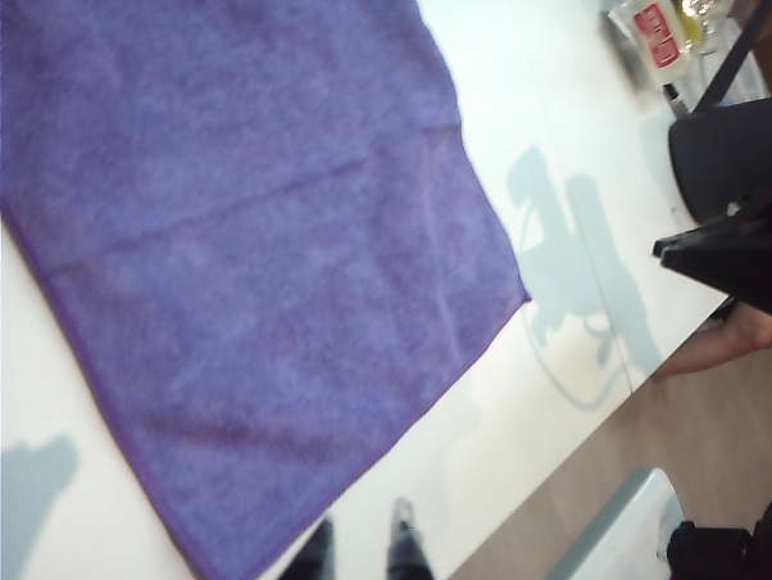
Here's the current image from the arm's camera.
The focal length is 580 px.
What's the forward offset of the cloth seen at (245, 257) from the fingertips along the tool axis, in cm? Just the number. 17.7
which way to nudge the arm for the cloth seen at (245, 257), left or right left
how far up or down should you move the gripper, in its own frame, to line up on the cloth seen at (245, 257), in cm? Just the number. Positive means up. -2.8
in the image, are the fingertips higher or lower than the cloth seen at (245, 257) lower
